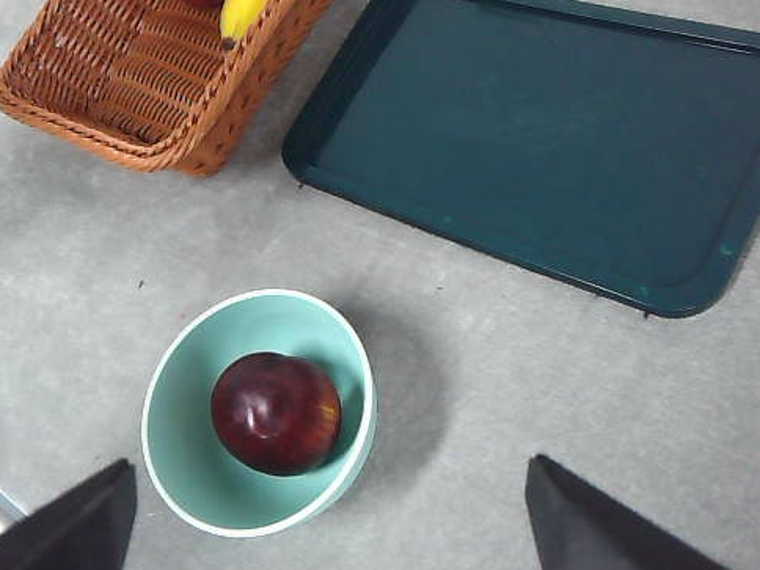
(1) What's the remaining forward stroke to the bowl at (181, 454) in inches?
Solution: 7.7 inches
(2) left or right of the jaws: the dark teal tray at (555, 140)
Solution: right
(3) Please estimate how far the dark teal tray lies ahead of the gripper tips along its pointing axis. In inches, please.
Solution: 11.5 inches
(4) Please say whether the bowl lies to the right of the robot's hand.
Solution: no
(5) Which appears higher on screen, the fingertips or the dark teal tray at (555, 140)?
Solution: the dark teal tray at (555, 140)
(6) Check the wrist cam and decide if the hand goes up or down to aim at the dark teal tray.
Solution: up
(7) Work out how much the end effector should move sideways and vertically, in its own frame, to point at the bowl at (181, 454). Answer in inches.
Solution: 2.9 inches left; 4.8 inches down
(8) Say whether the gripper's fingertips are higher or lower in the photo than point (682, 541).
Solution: higher
